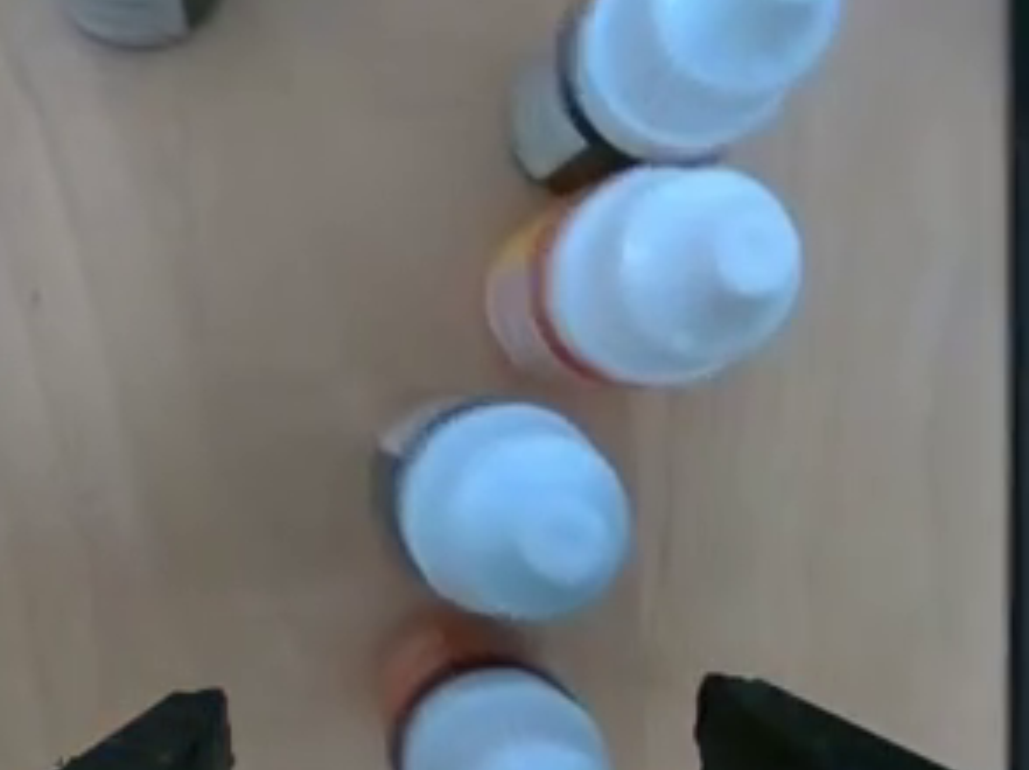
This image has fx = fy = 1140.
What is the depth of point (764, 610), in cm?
12.9
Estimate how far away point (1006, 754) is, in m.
0.134
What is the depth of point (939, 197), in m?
0.125
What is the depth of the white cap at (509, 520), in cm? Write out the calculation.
Physical span ≈ 1.7 cm
Edges: (438, 592), (589, 441)
Span in pixels = √((589 − 438)² + (592 − 441)²) = 214 px
Depth = focal length × physical span ÷ span in pixels = 1140 × 1.7 ÷ 214 = 9.1 cm
